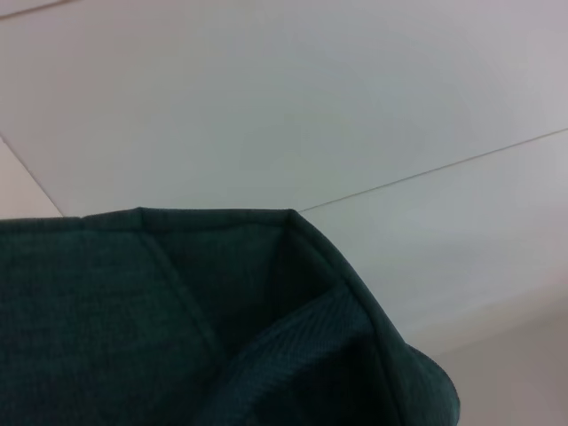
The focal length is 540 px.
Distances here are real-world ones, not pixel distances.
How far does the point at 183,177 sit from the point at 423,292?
616 mm

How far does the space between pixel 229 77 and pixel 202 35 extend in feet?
0.17

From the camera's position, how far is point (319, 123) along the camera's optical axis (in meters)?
0.57

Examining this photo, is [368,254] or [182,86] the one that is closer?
[182,86]

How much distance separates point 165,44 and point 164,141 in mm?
113

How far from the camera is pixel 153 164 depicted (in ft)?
1.82

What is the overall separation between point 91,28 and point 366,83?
26.0 centimetres

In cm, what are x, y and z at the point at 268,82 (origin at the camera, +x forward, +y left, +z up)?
(50.4, 0.9, 12.3)

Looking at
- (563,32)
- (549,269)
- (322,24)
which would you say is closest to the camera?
(322,24)

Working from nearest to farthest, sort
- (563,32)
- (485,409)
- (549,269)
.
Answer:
(563,32), (549,269), (485,409)

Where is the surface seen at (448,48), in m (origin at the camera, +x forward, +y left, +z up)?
(0.529, -0.165, 0.162)

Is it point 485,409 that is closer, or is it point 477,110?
point 477,110

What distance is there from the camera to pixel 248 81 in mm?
497

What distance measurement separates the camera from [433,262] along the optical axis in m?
0.93

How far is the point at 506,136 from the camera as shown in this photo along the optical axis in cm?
67.5

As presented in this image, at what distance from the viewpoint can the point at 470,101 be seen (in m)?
0.60

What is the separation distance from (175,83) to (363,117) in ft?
0.68

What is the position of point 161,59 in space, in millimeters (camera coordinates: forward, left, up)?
(454, 97, 130)

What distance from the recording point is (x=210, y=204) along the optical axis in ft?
2.08

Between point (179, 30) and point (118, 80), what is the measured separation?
0.07 meters

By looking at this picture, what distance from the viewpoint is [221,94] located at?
1.646 feet

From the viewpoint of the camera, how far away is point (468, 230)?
2.824ft

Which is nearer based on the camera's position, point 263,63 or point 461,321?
point 263,63
